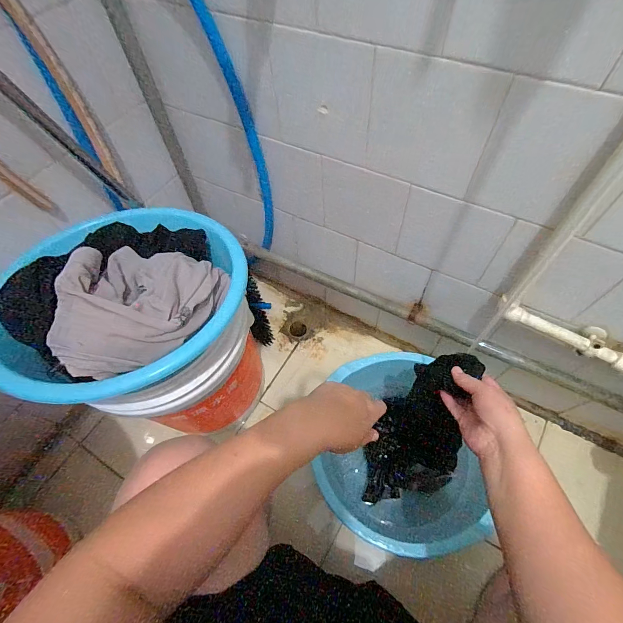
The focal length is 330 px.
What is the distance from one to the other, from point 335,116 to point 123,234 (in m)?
0.363

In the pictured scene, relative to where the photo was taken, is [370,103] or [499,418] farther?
[370,103]

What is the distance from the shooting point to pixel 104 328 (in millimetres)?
355

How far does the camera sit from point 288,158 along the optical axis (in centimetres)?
58.3

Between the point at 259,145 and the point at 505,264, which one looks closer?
the point at 505,264

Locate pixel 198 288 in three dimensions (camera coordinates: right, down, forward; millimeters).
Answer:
(-143, -26, 422)

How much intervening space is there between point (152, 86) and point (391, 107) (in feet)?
1.394

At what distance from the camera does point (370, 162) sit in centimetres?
50.2

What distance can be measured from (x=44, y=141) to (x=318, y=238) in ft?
1.569

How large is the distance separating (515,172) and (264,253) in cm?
54.6

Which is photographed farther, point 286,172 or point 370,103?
point 286,172

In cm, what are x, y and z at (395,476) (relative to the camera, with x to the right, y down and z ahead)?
(17.5, 34.4, 65.5)

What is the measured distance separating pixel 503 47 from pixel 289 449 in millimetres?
431

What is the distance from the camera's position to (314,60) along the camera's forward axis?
439mm

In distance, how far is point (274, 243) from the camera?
0.792 meters

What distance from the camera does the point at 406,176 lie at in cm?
48.7

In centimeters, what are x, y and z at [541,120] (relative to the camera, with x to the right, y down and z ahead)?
(24.3, -19.9, 35.6)

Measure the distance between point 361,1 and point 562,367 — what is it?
64.7 centimetres

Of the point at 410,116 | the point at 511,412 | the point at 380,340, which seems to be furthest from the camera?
the point at 380,340

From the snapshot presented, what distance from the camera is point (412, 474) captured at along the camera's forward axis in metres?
0.648

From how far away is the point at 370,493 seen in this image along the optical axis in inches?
25.57

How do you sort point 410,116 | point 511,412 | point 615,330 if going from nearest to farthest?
point 511,412
point 410,116
point 615,330

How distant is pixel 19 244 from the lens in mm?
596
